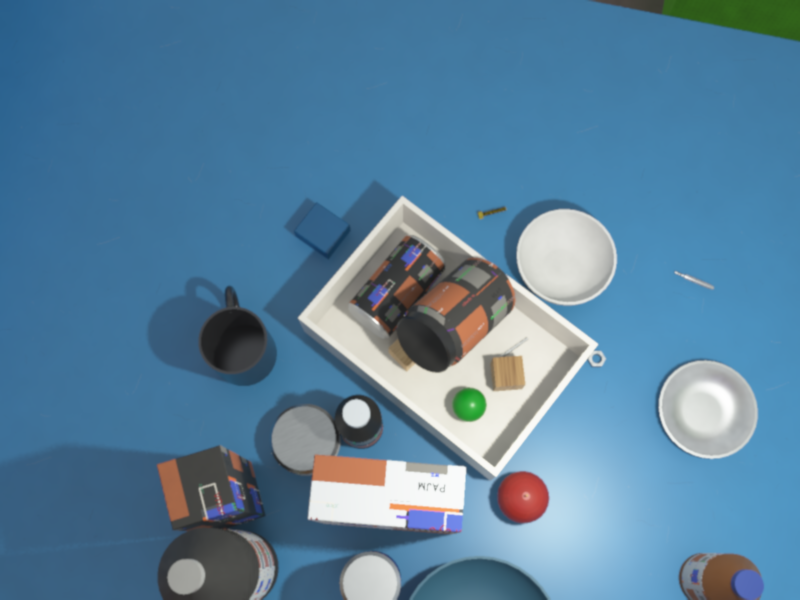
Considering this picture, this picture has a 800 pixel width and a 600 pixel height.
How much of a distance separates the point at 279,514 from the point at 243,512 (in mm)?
156

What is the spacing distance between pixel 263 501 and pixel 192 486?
212 millimetres

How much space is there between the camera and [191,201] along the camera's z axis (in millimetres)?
1274

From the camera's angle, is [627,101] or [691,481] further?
[627,101]

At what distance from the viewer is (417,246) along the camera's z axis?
46.65 inches

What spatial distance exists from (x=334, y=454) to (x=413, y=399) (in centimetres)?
12.2

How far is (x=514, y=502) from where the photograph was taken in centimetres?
112.2

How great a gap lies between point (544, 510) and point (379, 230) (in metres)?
0.390

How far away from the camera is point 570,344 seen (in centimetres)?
119.9

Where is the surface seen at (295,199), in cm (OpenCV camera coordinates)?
(-13.9, -13.3, 127.4)

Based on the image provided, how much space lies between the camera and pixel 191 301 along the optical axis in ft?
4.069

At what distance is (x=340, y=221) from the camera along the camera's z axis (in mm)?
1239

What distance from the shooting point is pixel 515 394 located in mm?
1205

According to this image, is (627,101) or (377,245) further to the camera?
(627,101)

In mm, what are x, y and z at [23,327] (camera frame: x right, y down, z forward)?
(-483, 35, 1233)

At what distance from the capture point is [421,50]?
1.327 meters

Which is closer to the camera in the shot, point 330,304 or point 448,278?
point 448,278
